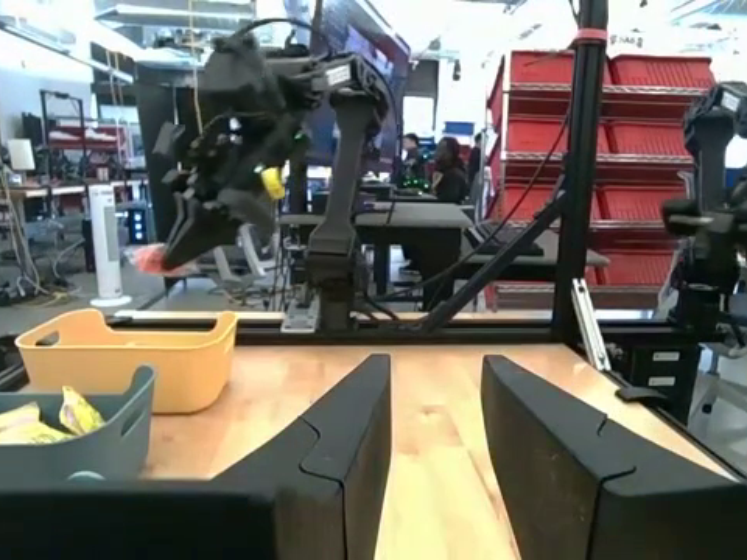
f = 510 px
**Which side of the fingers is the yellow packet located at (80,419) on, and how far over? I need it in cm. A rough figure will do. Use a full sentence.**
Measured sideways from the fingers, the position of the yellow packet located at (80,419) is 27 centimeters to the left.

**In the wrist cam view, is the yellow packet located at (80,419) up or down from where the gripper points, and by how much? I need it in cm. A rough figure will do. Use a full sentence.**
To line the gripper up with the yellow packet located at (80,419) in its own frame, it must move 18 centimeters down.

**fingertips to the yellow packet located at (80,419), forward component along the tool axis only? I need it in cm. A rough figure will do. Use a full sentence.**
The axial distance from the jaws to the yellow packet located at (80,419) is 24 centimeters.

